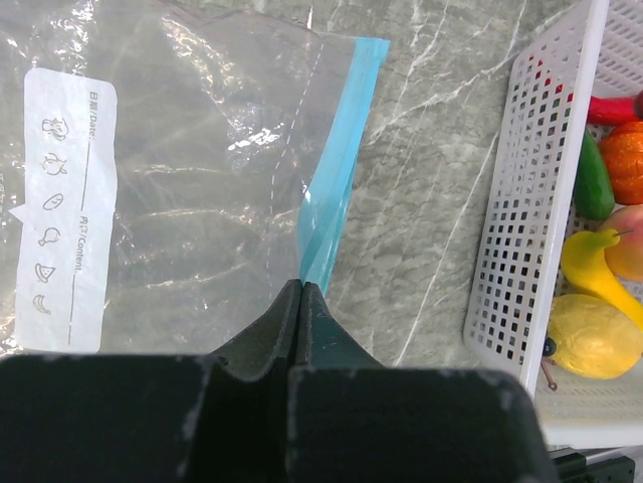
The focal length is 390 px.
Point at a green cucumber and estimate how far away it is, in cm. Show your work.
Location: (595, 201)
Edges: (594, 139), (594, 218)
Span in pixels = 218 - 139 = 79 px
Actual span ≈ 7.7 cm
Distance = focal length × actual span / span in pixels = 390 × 7.7 / 79 = 38.0 cm
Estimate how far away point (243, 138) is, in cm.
27.7
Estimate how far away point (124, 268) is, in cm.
25.6
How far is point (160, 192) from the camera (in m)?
0.260
